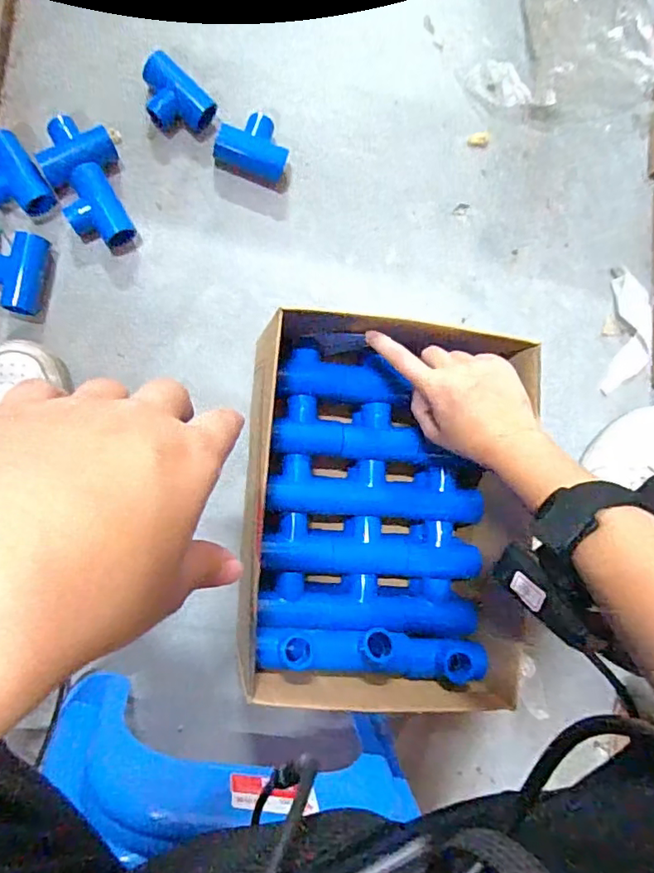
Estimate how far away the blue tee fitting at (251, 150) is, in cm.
52.4
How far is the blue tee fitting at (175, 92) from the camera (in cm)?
51.2
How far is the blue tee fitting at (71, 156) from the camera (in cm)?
50.0
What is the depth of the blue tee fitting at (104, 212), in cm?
50.3
